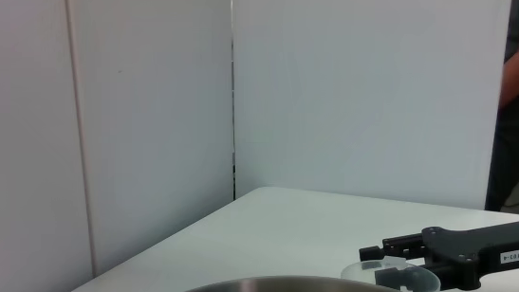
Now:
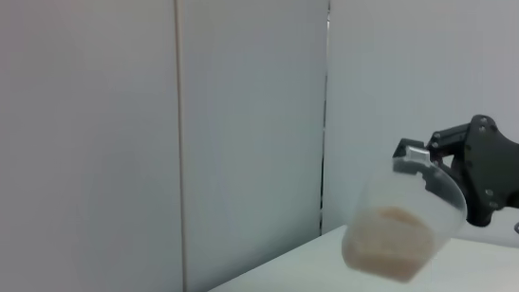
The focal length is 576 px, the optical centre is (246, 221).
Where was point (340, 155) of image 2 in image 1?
[249, 117]
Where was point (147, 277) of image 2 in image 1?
[50, 256]
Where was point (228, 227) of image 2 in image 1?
[136, 197]
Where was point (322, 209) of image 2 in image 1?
[235, 173]
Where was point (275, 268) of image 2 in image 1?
[188, 237]
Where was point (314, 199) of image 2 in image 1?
[226, 163]
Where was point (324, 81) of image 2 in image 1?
[228, 40]
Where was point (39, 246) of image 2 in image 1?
out of view
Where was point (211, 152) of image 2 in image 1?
[111, 119]
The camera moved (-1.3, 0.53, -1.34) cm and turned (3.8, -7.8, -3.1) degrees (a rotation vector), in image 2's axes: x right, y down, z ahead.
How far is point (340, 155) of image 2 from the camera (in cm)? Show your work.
In image 1: (249, 117)
Lens distortion: small
Without the rotation = (249, 117) rotated by (-3.8, 7.8, 3.1) degrees = (332, 158)
Shift in x = 332 - 340 = -8 px, too small to triangulate
Depth by eye ~ 94.1 cm
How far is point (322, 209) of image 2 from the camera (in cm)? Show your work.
In image 1: (235, 173)
Lens distortion: small
Without the rotation = (235, 173) rotated by (-3.8, 7.8, 3.1) degrees = (315, 213)
Shift in x = 315 - 322 = -7 px, too small to triangulate
Depth by eye ~ 98.0 cm
